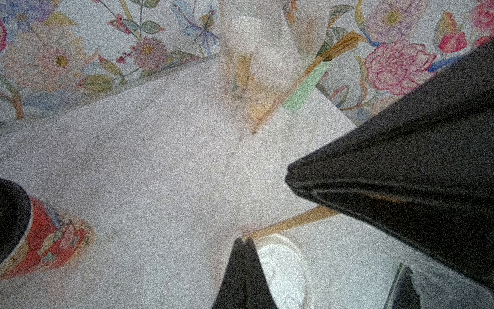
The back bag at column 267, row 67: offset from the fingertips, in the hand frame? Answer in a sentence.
The end effector reaches the back bag at column 267, row 67 with its fingertips after moving 37 millimeters to the right, 74 millimeters up and 247 millimeters forward.
